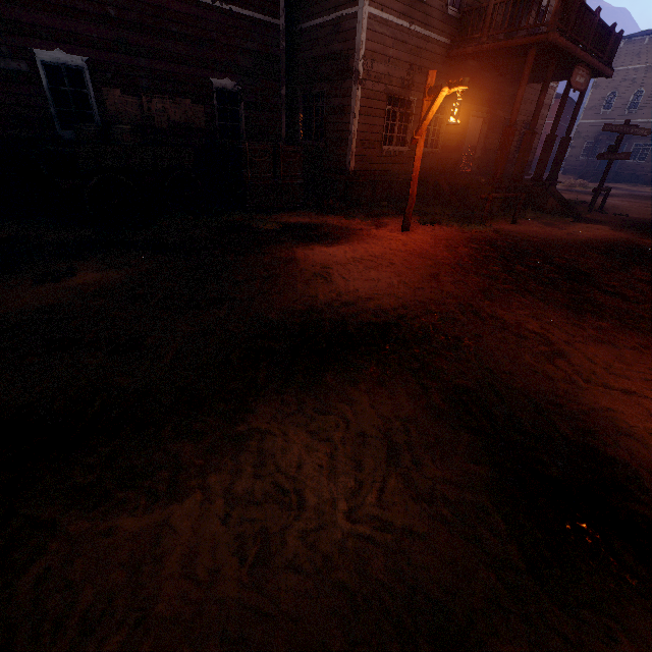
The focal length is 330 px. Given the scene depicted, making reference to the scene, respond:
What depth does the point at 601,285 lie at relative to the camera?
18.9ft

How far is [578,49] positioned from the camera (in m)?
9.84

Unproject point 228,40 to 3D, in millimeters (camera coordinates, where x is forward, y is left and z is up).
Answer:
(9281, 2770, 8136)

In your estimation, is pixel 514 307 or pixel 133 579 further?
pixel 514 307

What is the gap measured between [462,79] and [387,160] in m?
5.43

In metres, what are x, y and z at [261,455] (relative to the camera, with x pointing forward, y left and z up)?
(2.30, 0.46, -0.92)

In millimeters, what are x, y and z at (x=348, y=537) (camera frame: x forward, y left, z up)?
(1836, -129, -1190)

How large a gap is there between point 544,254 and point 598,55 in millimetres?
9601

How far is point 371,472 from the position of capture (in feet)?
7.26

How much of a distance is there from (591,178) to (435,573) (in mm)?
39521

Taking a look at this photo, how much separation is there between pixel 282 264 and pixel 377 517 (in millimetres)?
4562

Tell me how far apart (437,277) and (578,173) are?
3955 cm

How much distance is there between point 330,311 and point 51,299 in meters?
3.59

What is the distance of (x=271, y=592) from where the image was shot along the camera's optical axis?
1604 mm

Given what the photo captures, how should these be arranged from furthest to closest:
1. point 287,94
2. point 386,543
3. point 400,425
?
point 287,94 → point 400,425 → point 386,543

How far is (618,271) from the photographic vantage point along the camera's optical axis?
6.56 meters

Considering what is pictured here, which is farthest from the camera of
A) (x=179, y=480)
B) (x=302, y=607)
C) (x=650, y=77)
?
(x=650, y=77)

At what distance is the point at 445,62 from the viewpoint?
1101cm

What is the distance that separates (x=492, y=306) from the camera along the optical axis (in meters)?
4.73

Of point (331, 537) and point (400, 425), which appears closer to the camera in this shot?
point (331, 537)

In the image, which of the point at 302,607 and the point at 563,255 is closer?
the point at 302,607

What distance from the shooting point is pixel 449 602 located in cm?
160

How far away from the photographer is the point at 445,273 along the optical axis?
5.86 meters
